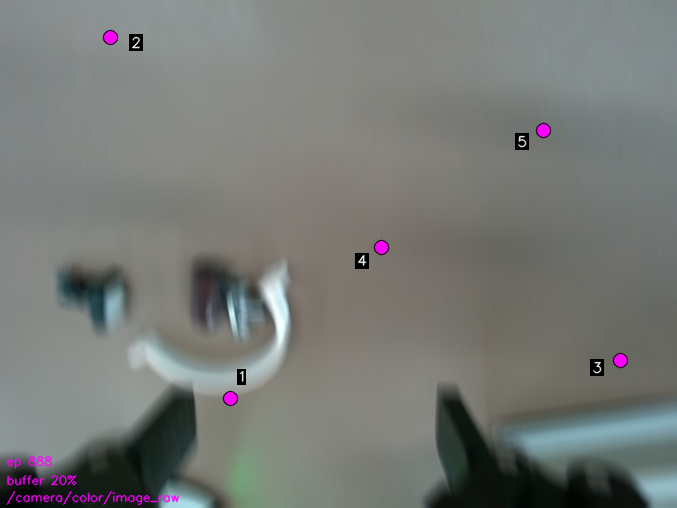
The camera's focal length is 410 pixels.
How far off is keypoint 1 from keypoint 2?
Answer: about 14.9 inches
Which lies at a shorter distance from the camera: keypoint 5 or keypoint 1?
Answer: keypoint 5
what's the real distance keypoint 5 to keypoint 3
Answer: about 11.0 inches
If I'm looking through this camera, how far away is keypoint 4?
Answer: about 15.3 inches
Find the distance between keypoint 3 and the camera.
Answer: about 17.5 inches
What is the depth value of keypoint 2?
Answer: about 12.3 inches
